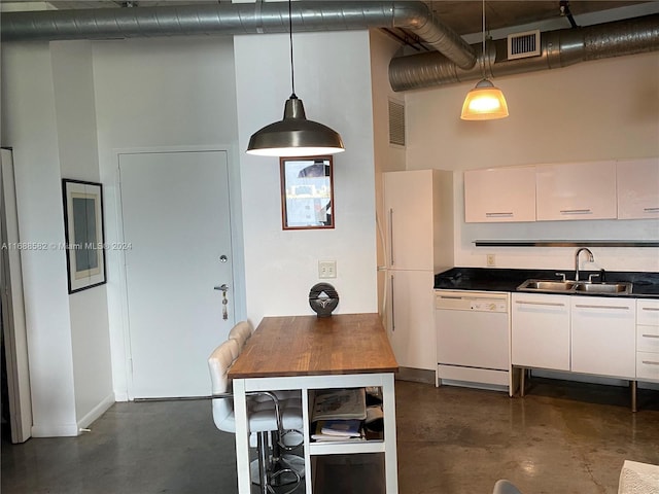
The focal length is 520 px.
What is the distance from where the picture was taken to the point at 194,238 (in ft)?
14.4

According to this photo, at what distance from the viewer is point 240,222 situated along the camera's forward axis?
437 centimetres

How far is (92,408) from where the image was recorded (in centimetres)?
413

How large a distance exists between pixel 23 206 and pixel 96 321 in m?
1.07

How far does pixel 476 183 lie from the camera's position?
15.2 feet

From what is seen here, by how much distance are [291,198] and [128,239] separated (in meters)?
1.78

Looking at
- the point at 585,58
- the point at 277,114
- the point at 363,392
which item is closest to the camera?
the point at 363,392

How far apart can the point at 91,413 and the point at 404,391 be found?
2569mm

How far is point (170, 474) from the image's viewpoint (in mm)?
3236

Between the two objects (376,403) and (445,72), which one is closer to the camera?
(376,403)

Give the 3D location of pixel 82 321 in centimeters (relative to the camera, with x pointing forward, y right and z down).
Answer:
(403, -191, 58)

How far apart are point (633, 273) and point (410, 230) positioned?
73.3 inches

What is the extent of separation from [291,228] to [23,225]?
6.54ft

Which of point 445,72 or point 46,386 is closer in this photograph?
point 46,386

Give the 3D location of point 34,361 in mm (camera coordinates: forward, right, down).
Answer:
(3818, -2162, 842)

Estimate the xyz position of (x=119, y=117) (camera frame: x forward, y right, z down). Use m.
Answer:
(4.33, -1.74, -1.07)

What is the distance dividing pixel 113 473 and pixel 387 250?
274cm

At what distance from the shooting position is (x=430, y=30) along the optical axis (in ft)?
11.4

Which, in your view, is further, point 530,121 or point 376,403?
point 530,121

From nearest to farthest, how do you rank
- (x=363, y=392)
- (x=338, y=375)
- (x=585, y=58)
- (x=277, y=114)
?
(x=338, y=375) < (x=363, y=392) < (x=277, y=114) < (x=585, y=58)

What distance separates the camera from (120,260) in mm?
4430

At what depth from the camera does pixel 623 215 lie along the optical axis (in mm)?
4070

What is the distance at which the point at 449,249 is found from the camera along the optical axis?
493 centimetres
